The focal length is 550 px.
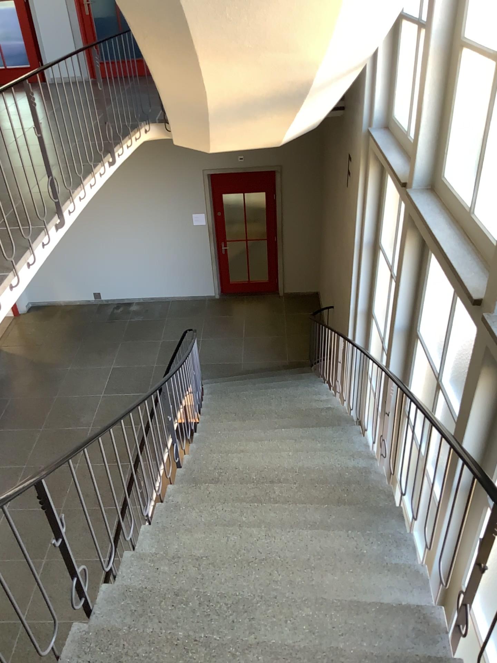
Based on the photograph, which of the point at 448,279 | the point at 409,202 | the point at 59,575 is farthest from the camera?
the point at 409,202

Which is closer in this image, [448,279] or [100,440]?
[100,440]

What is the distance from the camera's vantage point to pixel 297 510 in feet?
11.7

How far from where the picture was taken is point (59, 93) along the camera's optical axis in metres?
3.98

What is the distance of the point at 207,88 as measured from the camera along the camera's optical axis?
3.77m

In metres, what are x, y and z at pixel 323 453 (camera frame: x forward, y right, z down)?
(4.61, 0.64, 1.08)

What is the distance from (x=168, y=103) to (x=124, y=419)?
8.48 ft

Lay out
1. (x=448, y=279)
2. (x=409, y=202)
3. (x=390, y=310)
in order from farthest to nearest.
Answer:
(x=390, y=310) > (x=409, y=202) > (x=448, y=279)

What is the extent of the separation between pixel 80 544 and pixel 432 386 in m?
2.74

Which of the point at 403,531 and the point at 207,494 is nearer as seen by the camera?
the point at 403,531

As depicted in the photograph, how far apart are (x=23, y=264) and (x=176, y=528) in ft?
6.29

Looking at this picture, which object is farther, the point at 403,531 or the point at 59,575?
the point at 403,531

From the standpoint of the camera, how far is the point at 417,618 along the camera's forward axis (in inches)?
95.8

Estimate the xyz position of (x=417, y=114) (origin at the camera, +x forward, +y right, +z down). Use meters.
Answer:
(3.75, 1.16, -1.44)

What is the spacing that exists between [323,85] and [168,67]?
1.15 metres

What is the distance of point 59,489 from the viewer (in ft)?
7.37

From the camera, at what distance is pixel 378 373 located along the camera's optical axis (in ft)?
15.0

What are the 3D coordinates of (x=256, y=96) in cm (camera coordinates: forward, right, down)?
(395, 6, -165)

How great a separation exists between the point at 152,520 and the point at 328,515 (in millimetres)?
1119

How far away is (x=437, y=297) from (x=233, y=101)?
6.76ft

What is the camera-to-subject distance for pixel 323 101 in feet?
14.2

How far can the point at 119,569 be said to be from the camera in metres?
2.88

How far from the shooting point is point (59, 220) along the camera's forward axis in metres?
4.00
